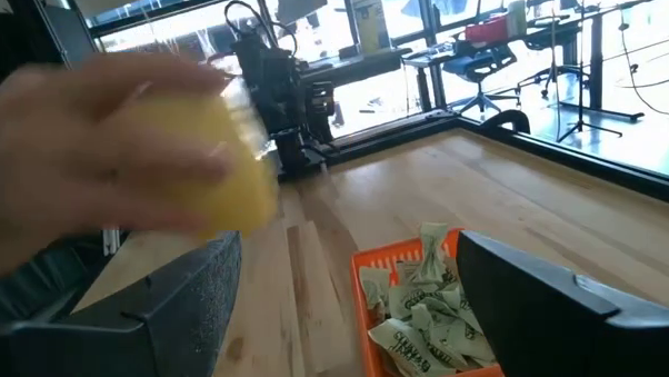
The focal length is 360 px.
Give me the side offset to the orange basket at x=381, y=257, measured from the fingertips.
4.9cm to the right.
